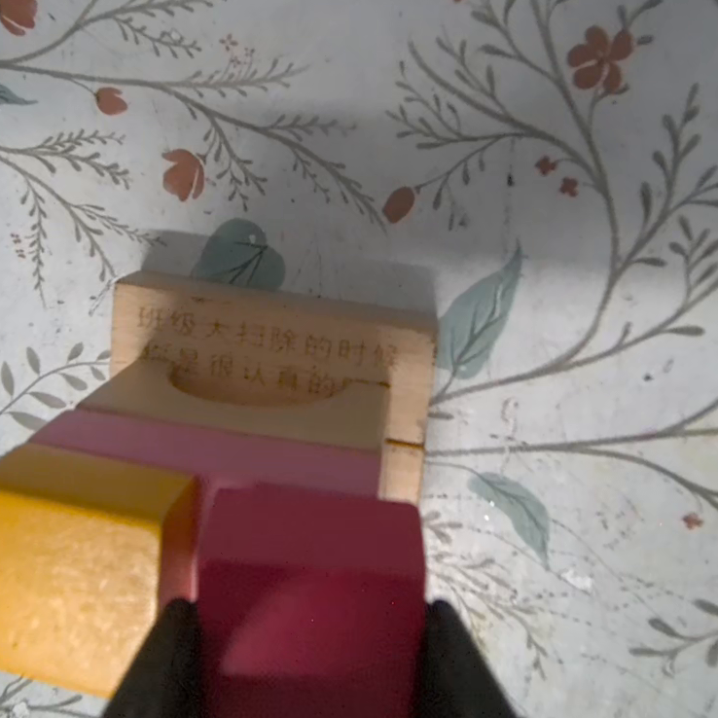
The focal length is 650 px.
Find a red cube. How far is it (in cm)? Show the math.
Pixel: (309, 562)
Endpoints: (198, 610), (421, 635)
Size in pixels = √((421 − 198)² + (635 − 610)²) = 224 px
True size ≈ 2.9 cm
Depth = focal length × true size ÷ size in pixels = 650 × 2.9 ÷ 224 = 8.4 cm
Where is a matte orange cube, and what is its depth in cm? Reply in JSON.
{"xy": [83, 526], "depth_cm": 9.3}
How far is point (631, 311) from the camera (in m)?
0.146
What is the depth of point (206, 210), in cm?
16.0
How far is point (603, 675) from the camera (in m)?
0.161
